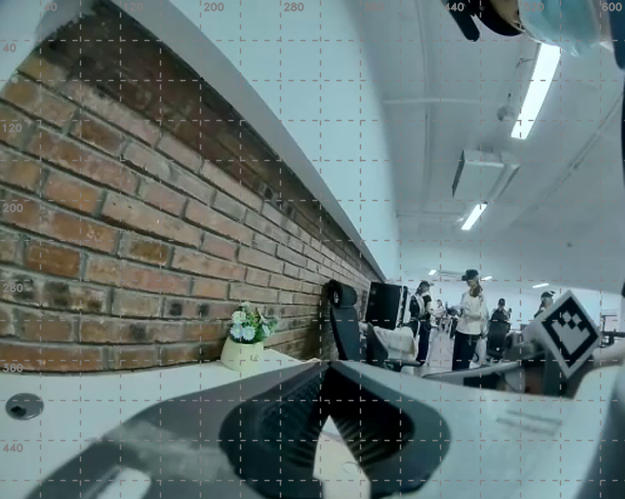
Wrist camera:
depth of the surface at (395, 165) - 2.64 m.
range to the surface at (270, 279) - 0.69 m.
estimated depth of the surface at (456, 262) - 3.86 m.
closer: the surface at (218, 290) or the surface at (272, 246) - The surface at (218, 290).
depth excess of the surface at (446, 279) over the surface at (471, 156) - 2.28 m.
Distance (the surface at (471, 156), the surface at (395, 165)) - 1.11 m.
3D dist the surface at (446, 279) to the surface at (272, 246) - 4.84 m.
